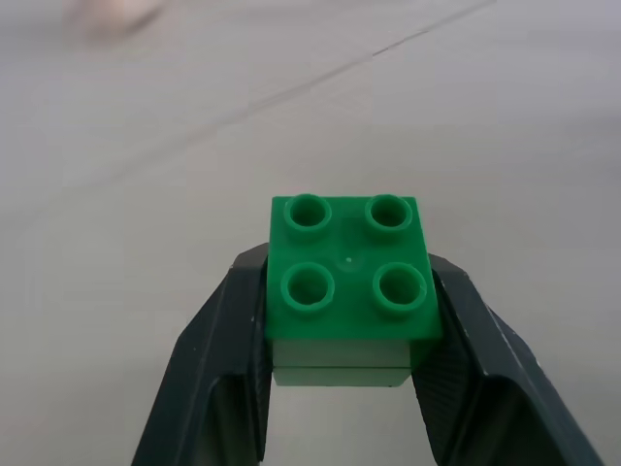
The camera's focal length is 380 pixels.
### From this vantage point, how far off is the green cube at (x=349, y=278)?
Maybe 7.3 centimetres.

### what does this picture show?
a green toy building brick with four round studs is held between two dark gripper fingers above a pale surface.

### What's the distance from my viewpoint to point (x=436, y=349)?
7.0 centimetres, roughly.

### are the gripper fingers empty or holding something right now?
they're holding something between them.

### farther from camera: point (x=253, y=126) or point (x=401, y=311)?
Point (x=253, y=126), I'd say.

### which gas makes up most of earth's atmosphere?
nitrogen

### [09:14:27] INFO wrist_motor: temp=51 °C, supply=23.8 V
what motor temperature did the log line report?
51 °c

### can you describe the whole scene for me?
two black gripper fingers reach up from the bottom of the view and clasp a green studded toy brick. behind it is a blurry, pale grey surface with a thin dark line running diagonally across it. there's also a fuzzy pinkish shape near the top left corner.

